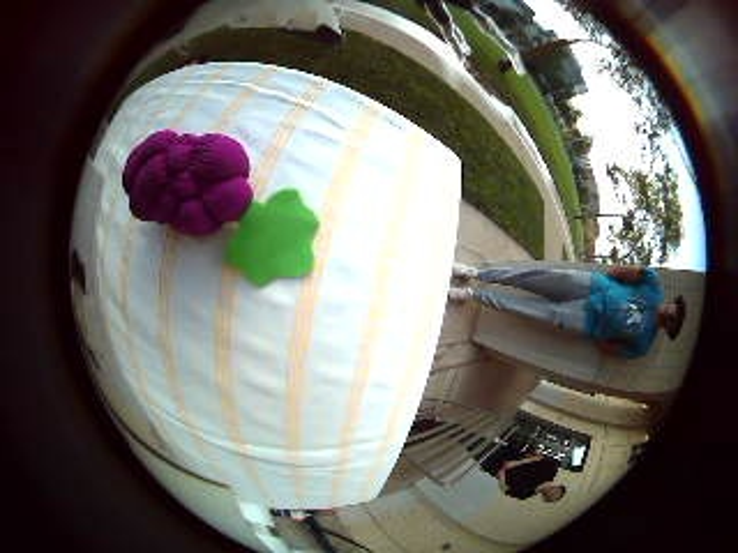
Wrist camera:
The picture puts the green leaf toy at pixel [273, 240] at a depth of 11.1 centimeters.
